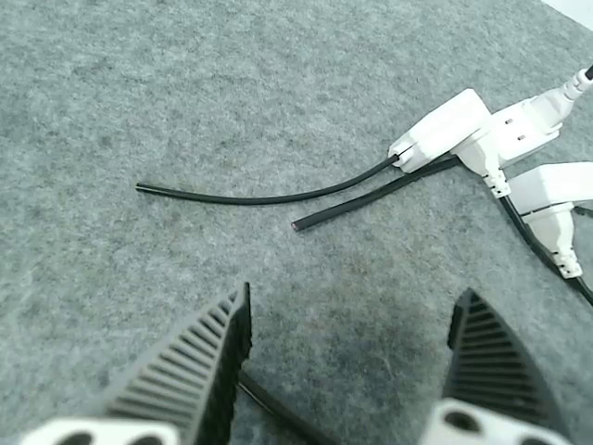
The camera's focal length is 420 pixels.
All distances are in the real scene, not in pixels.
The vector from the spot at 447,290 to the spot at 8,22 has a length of 25 cm.
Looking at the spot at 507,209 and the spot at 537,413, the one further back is the spot at 507,209.
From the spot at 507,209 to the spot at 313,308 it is 13 cm.
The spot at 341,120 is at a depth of 23 cm.
